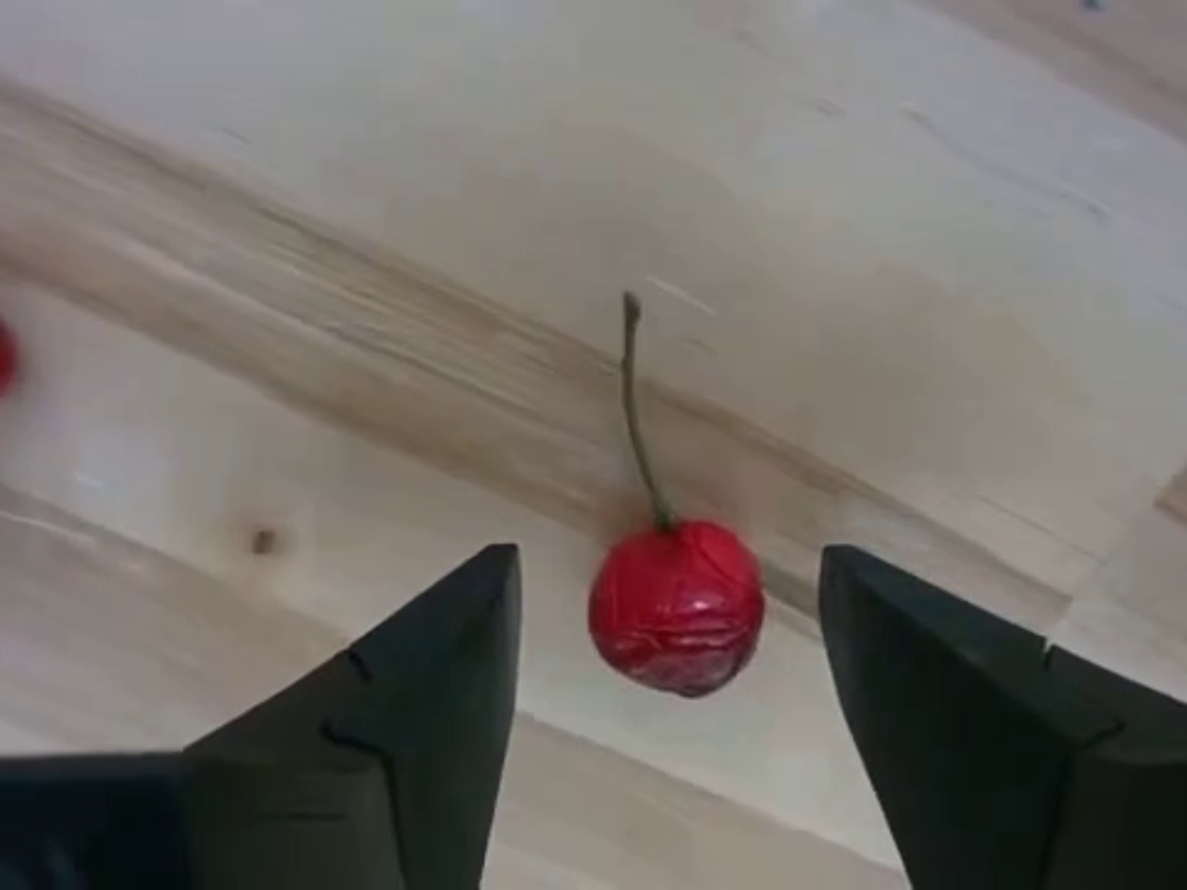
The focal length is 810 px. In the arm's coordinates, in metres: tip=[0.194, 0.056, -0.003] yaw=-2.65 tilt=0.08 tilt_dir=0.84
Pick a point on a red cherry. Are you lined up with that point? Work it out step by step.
Red cherry: at (676, 616)
Going straight down, the gripper lands at: (696, 582)
Offset right in the image ≈ -0.002 m
Offset up in the image ≈ 0.000 m
Image right, in the arm's axes = (cos(yaw), sin(yaw)) = (cos(-2.65), sin(-2.65)) = (-0.882, -0.472)
Image up, in the arm's axes = (-sin(yaw), cos(yaw)) = (0.472, -0.882)
Move = offset right · image right + offset up · image up = -0.002 · (-0.882, -0.472) + 0.000 · (0.472, -0.882) = (0.002, 0.001) m
Target = tip + move = (0.194, 0.056) + (0.002, 0.001) = (0.196, 0.057) m
Distance to move = √(0.002² + 0.001²) = 0.002 m
Lined up (within 0.02 m)? 0.002 < 0.02, so yes
